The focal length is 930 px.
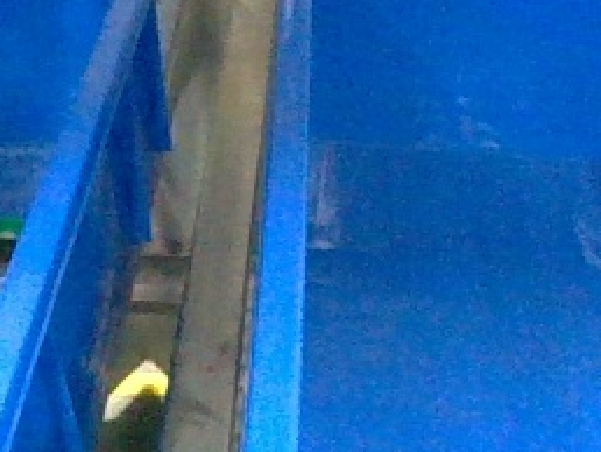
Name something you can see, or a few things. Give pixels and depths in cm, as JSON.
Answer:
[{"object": "box", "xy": [511, 280], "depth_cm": 62.5}]

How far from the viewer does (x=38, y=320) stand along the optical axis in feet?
1.14

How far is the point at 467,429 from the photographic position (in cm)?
52.4

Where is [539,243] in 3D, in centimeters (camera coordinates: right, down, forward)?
(16.2, 1.2, 65.6)

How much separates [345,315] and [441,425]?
0.10 metres

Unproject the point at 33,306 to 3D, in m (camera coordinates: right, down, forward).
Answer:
(-0.102, 0.031, 0.347)

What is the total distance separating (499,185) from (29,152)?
0.36 meters

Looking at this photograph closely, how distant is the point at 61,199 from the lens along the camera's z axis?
15.59 inches

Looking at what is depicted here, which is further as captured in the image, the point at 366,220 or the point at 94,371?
the point at 366,220

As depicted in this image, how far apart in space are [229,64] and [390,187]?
0.665 ft

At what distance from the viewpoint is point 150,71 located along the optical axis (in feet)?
1.96

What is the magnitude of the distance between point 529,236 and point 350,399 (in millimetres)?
208

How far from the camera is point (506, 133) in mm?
715

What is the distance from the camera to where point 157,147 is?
64.4 cm

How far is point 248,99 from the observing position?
2.462 feet

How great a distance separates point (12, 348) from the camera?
33.1 centimetres
